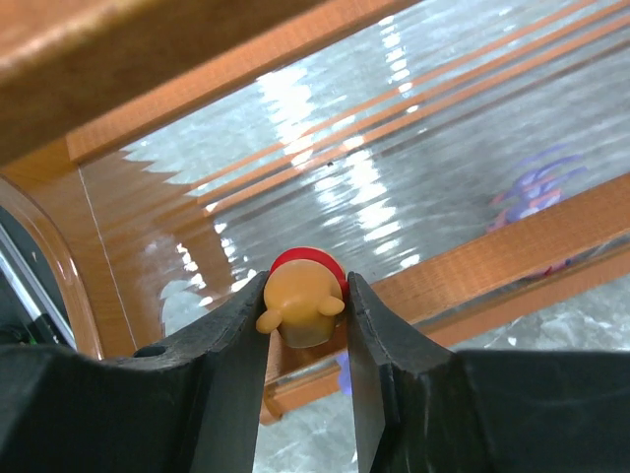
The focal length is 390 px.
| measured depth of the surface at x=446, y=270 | 15 cm. |
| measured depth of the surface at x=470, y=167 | 31 cm. |
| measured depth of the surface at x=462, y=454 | 4 cm. |
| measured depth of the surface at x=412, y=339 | 8 cm. |
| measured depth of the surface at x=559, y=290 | 26 cm. |
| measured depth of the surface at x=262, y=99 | 34 cm. |
